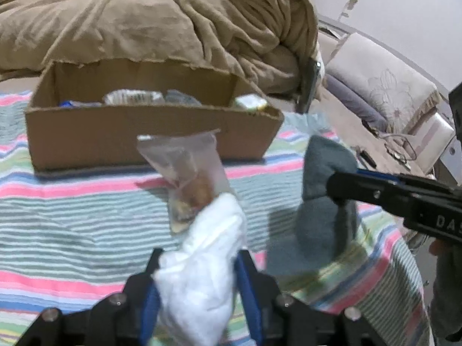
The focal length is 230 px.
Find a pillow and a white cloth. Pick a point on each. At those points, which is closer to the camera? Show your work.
Pillow: at (370, 61), depth: about 88.6 cm
White cloth: at (193, 277), depth: about 10.2 cm
Comparison: 10.2 < 88.6
Answer: white cloth
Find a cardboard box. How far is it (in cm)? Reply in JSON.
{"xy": [98, 135], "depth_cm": 17.1}
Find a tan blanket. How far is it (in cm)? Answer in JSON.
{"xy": [241, 15], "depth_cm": 39.7}
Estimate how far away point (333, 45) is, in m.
1.145
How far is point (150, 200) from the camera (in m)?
0.191
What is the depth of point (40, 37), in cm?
27.0
